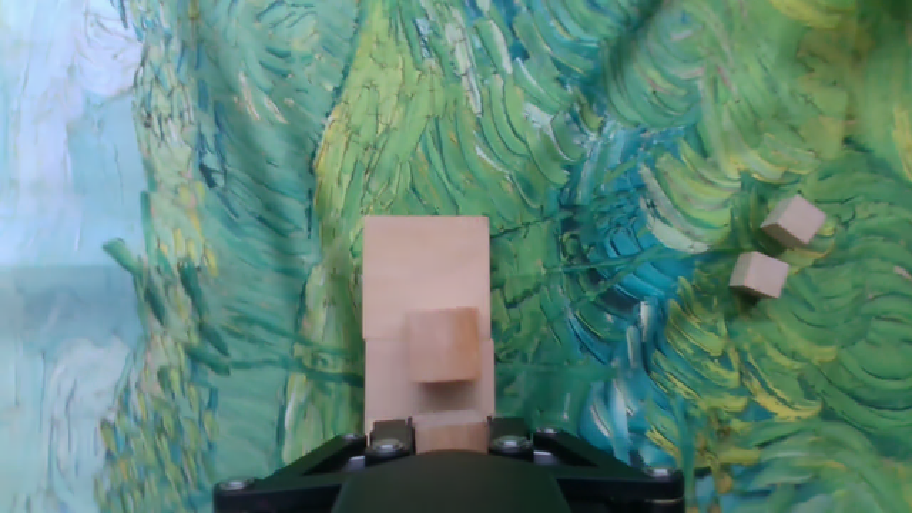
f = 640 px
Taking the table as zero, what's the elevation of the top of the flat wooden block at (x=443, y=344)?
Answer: About 3.4 inches
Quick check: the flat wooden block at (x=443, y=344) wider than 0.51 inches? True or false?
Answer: True
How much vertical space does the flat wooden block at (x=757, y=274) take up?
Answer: About 0.7 inches
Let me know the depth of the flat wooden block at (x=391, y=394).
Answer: About 11.9 inches
